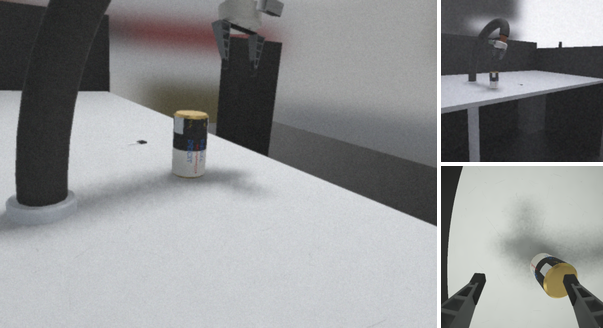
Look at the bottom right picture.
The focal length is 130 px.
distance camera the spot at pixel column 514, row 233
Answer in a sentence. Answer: The camera sees the spot at pixel column 514, row 233 at a depth of 0.304 metres.
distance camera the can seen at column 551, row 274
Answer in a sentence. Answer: The camera sees the can seen at column 551, row 274 at a depth of 0.197 metres.
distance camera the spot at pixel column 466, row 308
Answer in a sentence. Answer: The camera sees the spot at pixel column 466, row 308 at a depth of 0.067 metres.
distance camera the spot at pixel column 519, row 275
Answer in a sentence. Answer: The camera sees the spot at pixel column 519, row 275 at a depth of 0.316 metres.
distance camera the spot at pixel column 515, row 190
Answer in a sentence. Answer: The camera sees the spot at pixel column 515, row 190 at a depth of 0.293 metres.
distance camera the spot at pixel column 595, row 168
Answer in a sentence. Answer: The camera sees the spot at pixel column 595, row 168 at a depth of 0.317 metres.
